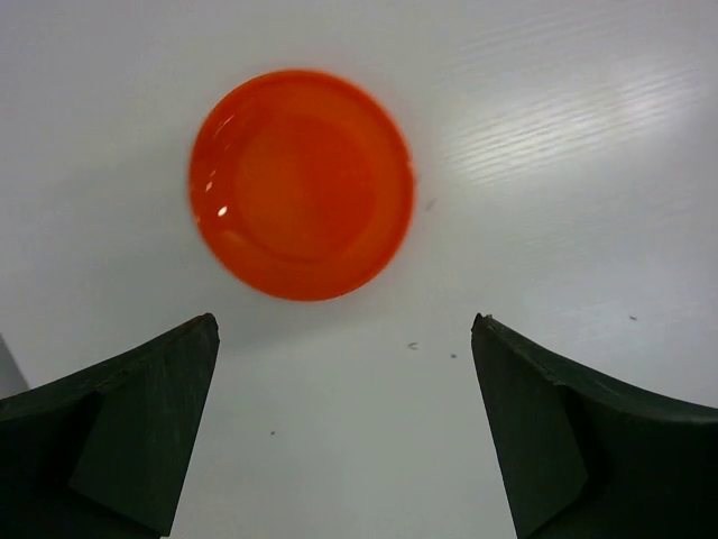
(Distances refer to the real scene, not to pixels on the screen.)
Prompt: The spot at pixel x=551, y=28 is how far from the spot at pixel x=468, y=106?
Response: 6.6 cm

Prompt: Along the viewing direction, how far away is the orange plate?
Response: 30.0 cm

